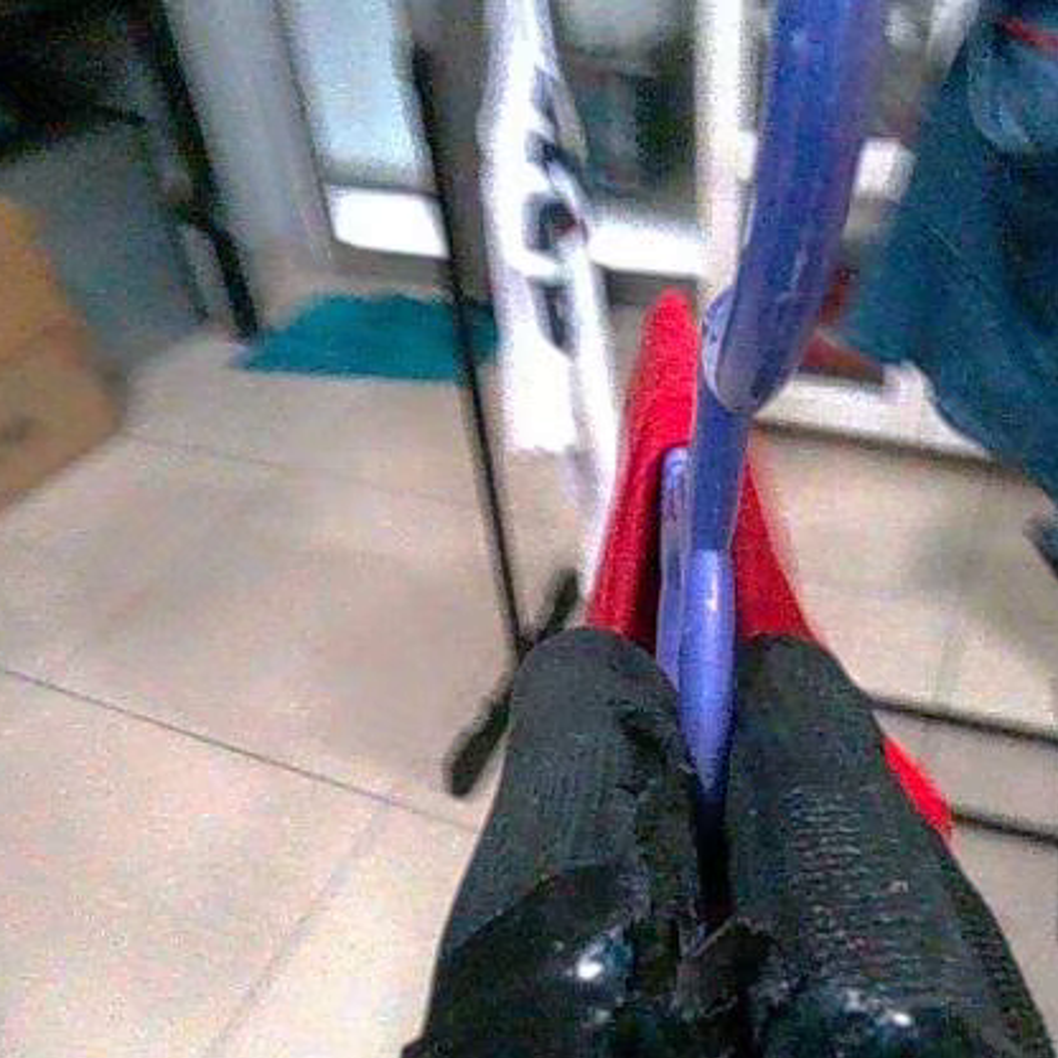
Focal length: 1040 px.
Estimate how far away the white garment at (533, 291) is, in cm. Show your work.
Actual size ≈ 8.0 cm
Edge pixels: (493, 296), (602, 284)
Size in pixels = sqrt((602 - 493)^2 + (296 - 284)^2) = 110 px
Distance from the camera = focal length * actual size / size in pixels = 1040 * 8.0 / 110 = 75.6 cm
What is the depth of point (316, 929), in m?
0.95
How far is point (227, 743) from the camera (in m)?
1.13
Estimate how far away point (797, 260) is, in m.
0.06
